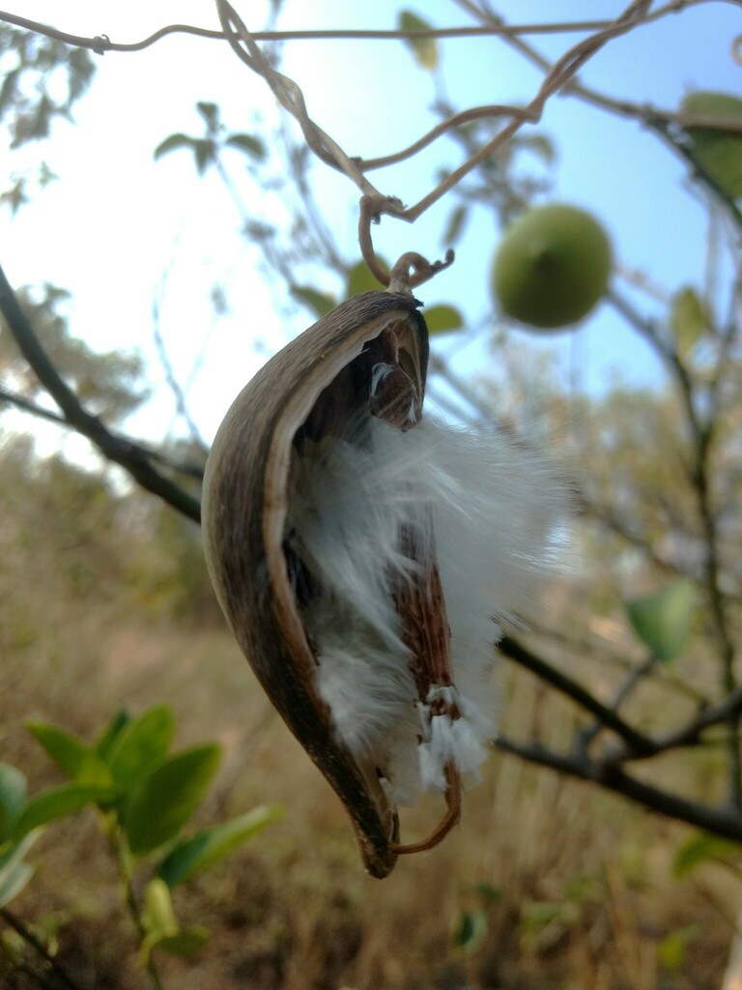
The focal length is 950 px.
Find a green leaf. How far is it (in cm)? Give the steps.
Pixel: (214, 843)
Edge pixels: (158, 875), (278, 807)
Size in pixels = √((278 − 158)² + (875 − 807)²) = 138 px
Physical size ≈ 4.0 cm
Distance from the camera = focal length × physical size ÷ size in pixels = 950 × 4.0 ÷ 138 = 27.5 cm
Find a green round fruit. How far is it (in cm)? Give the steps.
Pixel: (551, 266)
Edge pixels: (521, 321), (584, 211)
Size in pixels = √((584 − 521)² + (321 − 211)²) = 127 px
Physical size ≈ 3.9 cm
Distance from the camera = focal length × physical size ÷ size in pixels = 950 × 3.9 ÷ 127 = 29.2 cm
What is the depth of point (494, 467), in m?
0.180
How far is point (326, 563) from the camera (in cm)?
15.8
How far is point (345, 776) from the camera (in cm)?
15.1
